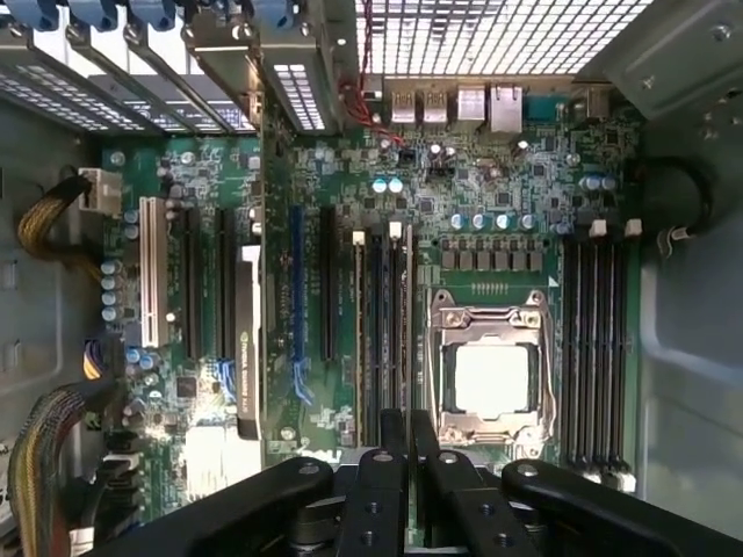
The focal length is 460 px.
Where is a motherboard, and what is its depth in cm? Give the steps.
Location: (300, 284)
Endpoints: (104, 318), (637, 293)
Apparent size = √((637 - 104)² + (318 - 293)²) = 534 px
True size ≈ 31.6 cm
Distance from the camera = focal length × true size / apparent size = 460 × 31.6 / 534 = 27.2 cm
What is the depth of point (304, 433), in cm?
27.6
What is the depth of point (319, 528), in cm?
9.4
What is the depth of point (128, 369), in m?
0.26
